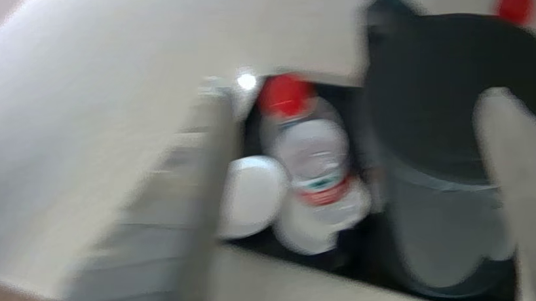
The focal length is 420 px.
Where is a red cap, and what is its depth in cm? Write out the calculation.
Pixel: (516, 4)
Endpoints: (497, 0), (535, 9)
Apparent span = √((535 − 497)² + (9 − 0)²) = 39 px
True span ≈ 5.1 cm
Depth = focal length × true span / apparent span = 420 × 5.1 / 39 = 54.9 cm
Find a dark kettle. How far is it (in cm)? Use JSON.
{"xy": [461, 92], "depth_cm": 22.3}
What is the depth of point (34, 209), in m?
0.516
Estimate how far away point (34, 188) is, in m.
0.534
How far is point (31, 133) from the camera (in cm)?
58.8
